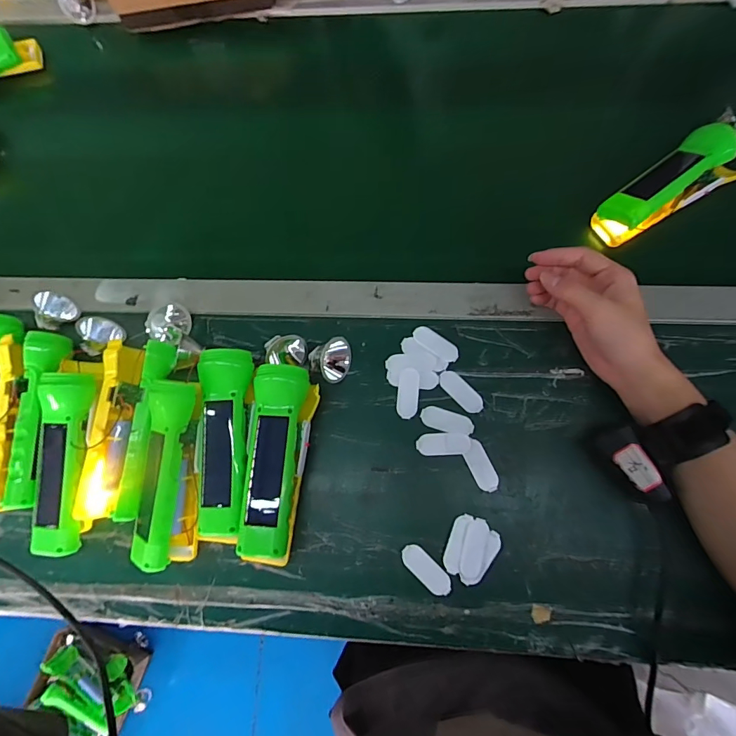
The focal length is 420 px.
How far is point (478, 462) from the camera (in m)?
0.390
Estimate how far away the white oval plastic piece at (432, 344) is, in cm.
42.3
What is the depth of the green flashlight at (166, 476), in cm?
37.5
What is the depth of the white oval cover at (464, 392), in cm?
41.0
